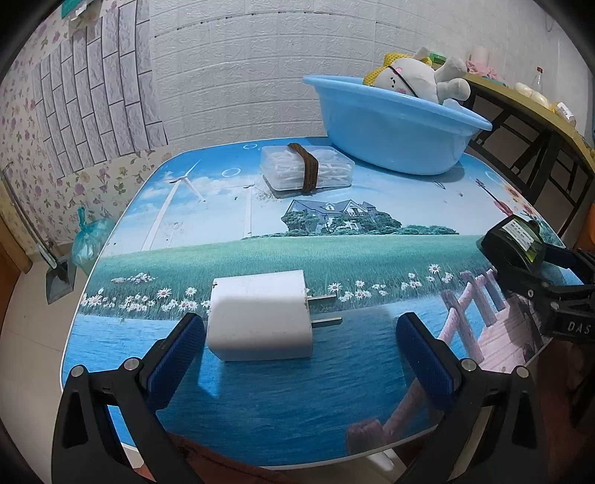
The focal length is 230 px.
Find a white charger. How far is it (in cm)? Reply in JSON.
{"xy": [260, 317], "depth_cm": 9.2}
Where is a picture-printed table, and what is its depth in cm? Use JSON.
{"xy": [298, 402], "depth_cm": 8.7}
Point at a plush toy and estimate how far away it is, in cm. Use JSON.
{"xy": [417, 80], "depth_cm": 15.4}
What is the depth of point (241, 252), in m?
0.152
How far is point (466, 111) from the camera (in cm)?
22.4
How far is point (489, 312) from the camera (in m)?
0.111
